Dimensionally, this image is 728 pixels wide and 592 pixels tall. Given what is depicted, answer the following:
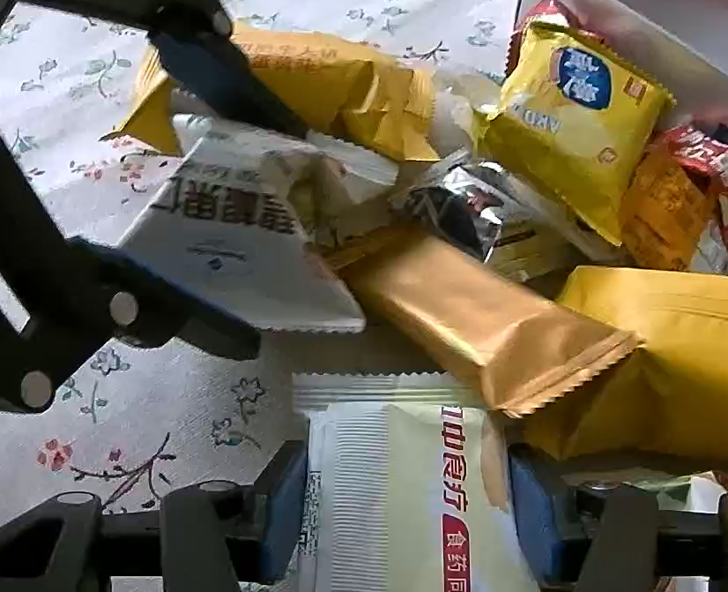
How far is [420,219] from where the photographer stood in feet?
0.706

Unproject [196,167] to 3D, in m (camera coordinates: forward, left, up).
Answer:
(0.164, 0.044, 0.033)

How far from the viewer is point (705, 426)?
0.151m

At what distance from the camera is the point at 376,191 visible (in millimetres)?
194

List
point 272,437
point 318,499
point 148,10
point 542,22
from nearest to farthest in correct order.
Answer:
point 318,499, point 148,10, point 272,437, point 542,22

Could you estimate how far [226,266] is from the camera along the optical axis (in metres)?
0.168

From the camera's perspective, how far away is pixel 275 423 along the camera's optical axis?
18.6cm

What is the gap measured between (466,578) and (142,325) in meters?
0.090

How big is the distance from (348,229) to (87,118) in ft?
0.449

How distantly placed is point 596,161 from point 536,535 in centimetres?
12.6

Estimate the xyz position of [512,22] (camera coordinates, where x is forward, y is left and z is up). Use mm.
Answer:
(300, -72, 136)

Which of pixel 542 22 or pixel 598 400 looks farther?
pixel 542 22

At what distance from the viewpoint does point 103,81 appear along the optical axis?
268mm

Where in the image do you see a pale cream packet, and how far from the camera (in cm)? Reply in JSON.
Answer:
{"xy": [409, 524], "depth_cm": 12.9}

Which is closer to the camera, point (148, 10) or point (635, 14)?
point (148, 10)

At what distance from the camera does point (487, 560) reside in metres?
0.122

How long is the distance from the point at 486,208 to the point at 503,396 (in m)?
0.084

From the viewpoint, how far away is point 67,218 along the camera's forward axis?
0.738 feet
